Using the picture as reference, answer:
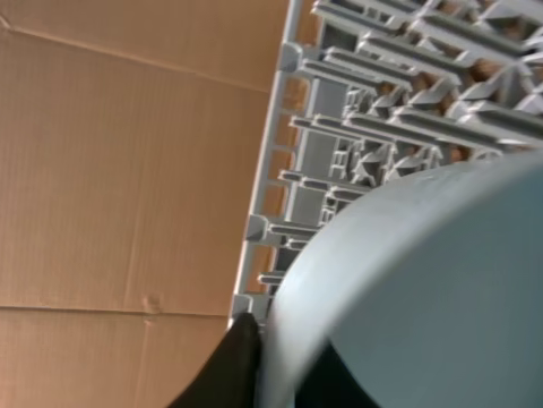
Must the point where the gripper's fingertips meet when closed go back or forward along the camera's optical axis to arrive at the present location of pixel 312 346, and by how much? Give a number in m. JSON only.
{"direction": "back", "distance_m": 0.022}

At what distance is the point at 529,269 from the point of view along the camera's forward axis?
0.382ft

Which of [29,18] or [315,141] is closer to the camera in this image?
[315,141]

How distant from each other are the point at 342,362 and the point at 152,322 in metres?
0.593

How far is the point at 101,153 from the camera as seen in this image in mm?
524

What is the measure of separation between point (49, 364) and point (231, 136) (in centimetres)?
45.1

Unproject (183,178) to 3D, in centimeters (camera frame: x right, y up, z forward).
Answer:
(-13.5, 3.9, 56.7)

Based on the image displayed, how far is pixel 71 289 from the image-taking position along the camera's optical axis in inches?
21.61

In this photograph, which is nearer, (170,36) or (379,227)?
(379,227)

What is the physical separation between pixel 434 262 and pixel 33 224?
562mm

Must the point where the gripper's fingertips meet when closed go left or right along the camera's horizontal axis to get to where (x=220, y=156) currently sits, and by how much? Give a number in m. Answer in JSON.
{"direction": "left", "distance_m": 0.080}

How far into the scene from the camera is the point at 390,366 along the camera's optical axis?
0.111 meters

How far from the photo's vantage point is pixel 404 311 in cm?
10.8

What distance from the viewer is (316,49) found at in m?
0.394

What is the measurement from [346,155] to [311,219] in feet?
0.270

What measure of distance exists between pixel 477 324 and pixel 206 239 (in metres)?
0.509

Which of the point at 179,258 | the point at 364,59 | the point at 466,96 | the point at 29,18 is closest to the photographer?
the point at 466,96

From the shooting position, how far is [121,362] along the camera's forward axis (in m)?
0.596

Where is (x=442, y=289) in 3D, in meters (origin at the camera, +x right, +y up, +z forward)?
(0.052, -0.026, 0.111)

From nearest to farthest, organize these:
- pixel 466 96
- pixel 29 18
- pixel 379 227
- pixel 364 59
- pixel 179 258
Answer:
pixel 379 227, pixel 466 96, pixel 364 59, pixel 29 18, pixel 179 258

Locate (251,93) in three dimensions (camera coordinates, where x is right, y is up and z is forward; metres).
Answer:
(-0.031, 0.172, 0.572)

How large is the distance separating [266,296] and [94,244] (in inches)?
11.28

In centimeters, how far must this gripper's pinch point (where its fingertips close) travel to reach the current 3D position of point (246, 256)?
32.7

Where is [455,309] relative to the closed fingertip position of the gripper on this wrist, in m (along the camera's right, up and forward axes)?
(0.059, 0.001, 0.020)

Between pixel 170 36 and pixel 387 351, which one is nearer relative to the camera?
pixel 387 351

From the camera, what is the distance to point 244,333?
80 mm

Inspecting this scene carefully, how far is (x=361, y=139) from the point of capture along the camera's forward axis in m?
0.372
